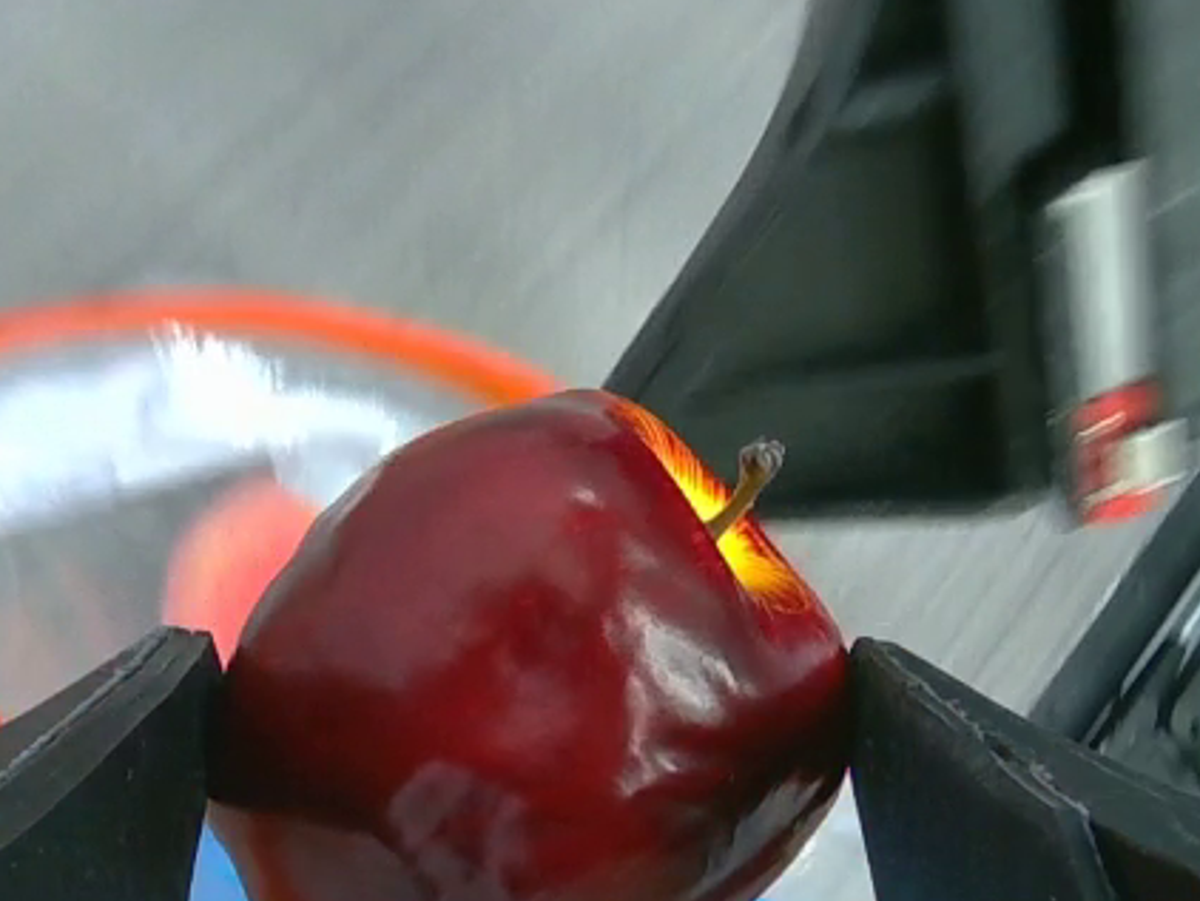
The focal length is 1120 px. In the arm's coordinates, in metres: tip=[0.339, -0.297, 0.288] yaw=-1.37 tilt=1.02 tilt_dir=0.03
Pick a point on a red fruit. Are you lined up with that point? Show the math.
Red fruit: pixel (533, 731)
Where the gripper would land, going straight down: (532, 654)
Gap right in the picture ~ -0.009 m
Gap up in the picture ~ -0.007 m
Picture right, in the arm's axes = (cos(yaw), sin(yaw)) = (cos(-1.37), sin(-1.37)) = (0.199, -0.980)
Picture up, in the arm's axes = (-sin(yaw), cos(yaw)) = (0.980, 0.199)
Move = gap right * picture right + gap up * picture up = -0.009 * (0.199, -0.980) + (-0.007) * (0.980, 0.199) = (-0.009, 0.007) m
New position = tip + move = (0.339, -0.297) + (-0.009, 0.007) = (0.330, -0.290) m
Distance to move = sqrt((-0.009)**2 + 0.007**2) = 0.011 m
Lined up (within 0.02 m)? 0.011 < 0.02, so yes
